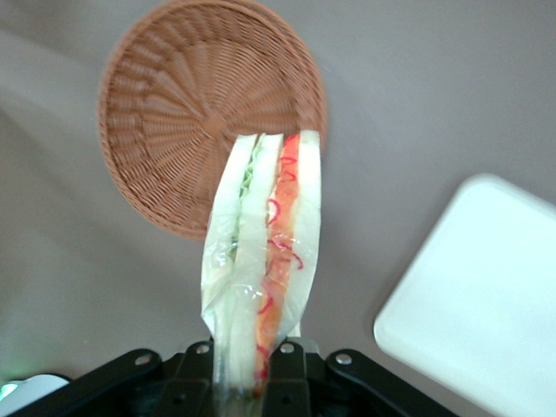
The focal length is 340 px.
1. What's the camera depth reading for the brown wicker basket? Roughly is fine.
441 mm
